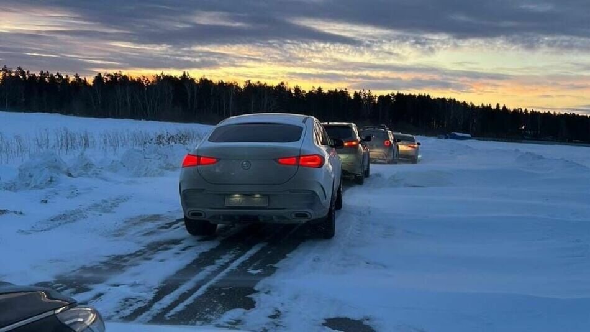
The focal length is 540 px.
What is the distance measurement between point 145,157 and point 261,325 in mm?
11828

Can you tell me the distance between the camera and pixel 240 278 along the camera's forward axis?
18.6ft

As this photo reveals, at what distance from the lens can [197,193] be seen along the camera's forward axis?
689 centimetres

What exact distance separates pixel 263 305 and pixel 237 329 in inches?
24.6

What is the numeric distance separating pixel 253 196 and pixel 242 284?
1519 mm

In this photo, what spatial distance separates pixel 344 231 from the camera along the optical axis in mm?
8164

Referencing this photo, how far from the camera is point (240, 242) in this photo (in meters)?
7.52

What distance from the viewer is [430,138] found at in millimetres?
72875

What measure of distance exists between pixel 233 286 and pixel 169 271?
35.1 inches

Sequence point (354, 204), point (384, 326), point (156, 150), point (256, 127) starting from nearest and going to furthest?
point (384, 326)
point (256, 127)
point (354, 204)
point (156, 150)

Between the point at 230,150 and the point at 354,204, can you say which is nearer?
the point at 230,150

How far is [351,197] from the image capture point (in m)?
11.9

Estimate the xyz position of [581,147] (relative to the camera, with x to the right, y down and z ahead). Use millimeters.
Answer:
(40495, -2589, 75938)

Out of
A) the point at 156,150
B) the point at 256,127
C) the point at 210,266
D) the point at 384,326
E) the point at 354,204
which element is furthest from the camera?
the point at 156,150

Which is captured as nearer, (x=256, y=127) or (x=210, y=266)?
(x=210, y=266)

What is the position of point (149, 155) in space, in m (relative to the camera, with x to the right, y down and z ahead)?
(-4.36, -0.31, 16.16)

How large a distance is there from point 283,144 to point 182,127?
4601cm

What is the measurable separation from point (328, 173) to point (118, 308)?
3761mm

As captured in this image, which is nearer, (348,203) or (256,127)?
(256,127)

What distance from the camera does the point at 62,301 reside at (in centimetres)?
224

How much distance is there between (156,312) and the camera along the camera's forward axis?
15.0 ft

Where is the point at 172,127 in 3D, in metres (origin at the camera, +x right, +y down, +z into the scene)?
(-11.70, -3.70, 51.25)

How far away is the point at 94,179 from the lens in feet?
39.1
